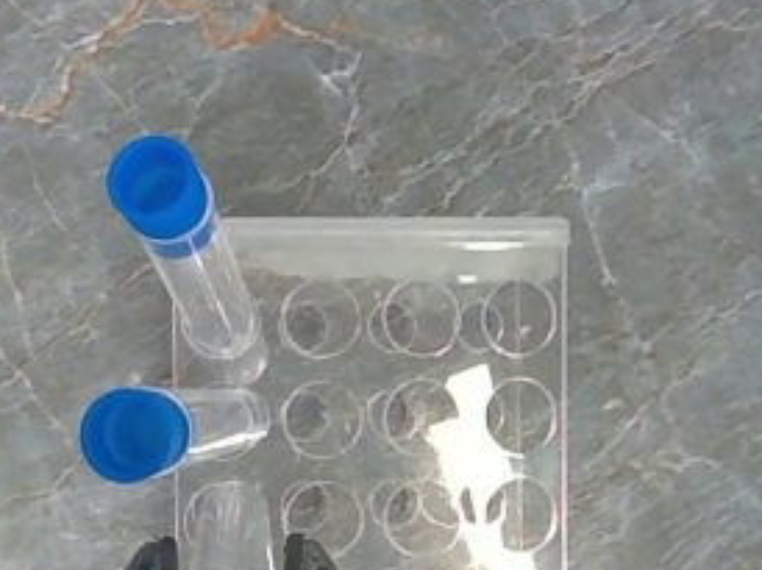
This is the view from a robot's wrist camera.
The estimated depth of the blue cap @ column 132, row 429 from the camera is 147 mm.
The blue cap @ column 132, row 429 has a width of 15 mm.
